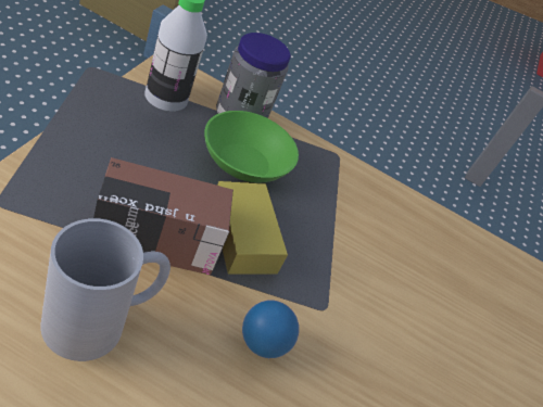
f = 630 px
(1) What's the depth of the bowl at (250,147) in this frame? Reply in plain English.
Solution: From the lens, the bowl at (250,147) is about 84.7 centimeters away.
(2) What depth does the camera see point (40,259) at? Reply in plain English.
Solution: Relative to the camera, point (40,259) sits at a depth of 62.5 centimeters.
(3) Tell me how far into the scene the mug at (88,309) sits, measured from the camera. Reply in plain English.
Solution: The z-distance from the camera to the mug at (88,309) is 51.0 centimeters.
(4) Is the distance from the camera to the block at (252,232) greater than the distance to the ball at (270,329)? True or false?
Solution: true
(5) I need to know: is point (274,151) nearer the camera than point (1,85) is? True or false?
Solution: true
(6) Which sits further from the lens, point (236,278) or point (101,250)? Reply in plain English.
Solution: Ranking point (101,250) and point (236,278) by depth, the farther comes out as point (236,278).
